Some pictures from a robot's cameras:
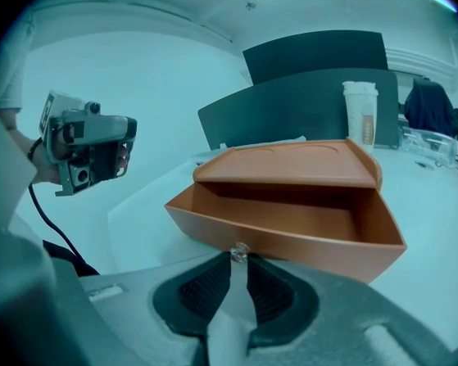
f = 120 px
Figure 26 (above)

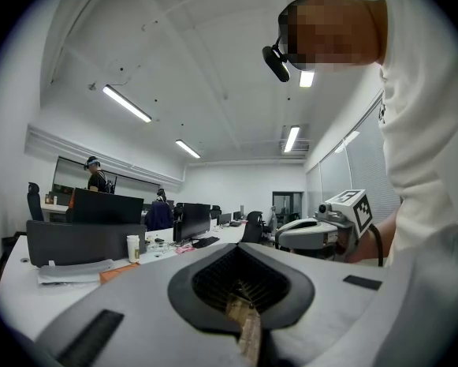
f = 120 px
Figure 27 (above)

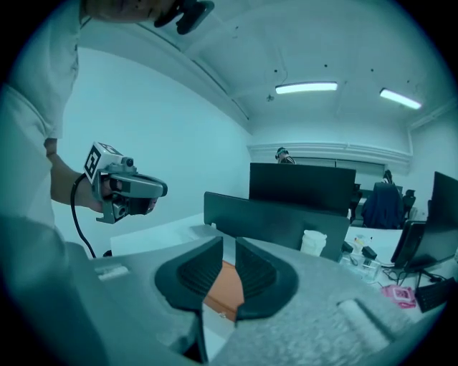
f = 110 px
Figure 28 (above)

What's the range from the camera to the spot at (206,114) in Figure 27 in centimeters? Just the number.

294.6

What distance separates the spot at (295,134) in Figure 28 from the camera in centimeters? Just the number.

273.5

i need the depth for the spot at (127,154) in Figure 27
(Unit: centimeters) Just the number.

295.9

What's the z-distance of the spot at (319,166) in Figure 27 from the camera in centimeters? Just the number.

269.5

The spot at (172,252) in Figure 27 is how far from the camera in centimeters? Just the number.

96.9

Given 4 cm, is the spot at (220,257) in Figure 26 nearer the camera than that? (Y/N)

N

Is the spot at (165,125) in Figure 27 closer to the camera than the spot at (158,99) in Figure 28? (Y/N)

N

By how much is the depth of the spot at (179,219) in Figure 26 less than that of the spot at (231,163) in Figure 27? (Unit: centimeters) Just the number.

439.8

